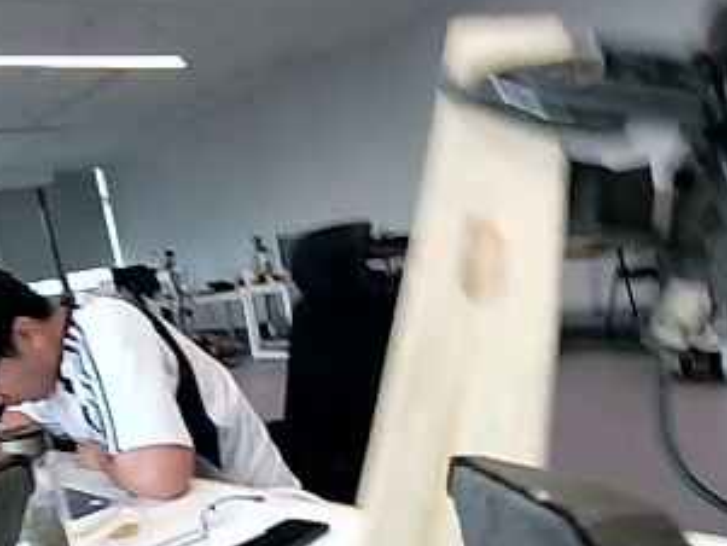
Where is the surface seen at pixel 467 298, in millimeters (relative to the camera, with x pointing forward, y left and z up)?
(215, -28, -8)

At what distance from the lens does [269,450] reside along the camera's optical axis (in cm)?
134.6

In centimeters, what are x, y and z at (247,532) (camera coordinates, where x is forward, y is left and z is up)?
(84.8, 13.7, -31.5)

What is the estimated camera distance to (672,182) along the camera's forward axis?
245mm

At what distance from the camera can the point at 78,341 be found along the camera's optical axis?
1.118m

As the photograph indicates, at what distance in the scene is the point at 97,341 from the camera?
110.7cm

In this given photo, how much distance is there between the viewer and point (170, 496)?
103.3 centimetres

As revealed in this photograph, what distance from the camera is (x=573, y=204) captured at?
0.250 metres

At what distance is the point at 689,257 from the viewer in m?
0.237

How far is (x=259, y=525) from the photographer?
87.0 centimetres

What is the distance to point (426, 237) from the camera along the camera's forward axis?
22.3cm

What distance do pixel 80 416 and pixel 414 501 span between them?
3.669ft

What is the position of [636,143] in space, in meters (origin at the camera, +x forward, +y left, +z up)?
(0.236, -0.074, 0.034)

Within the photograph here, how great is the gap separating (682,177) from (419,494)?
0.122 metres
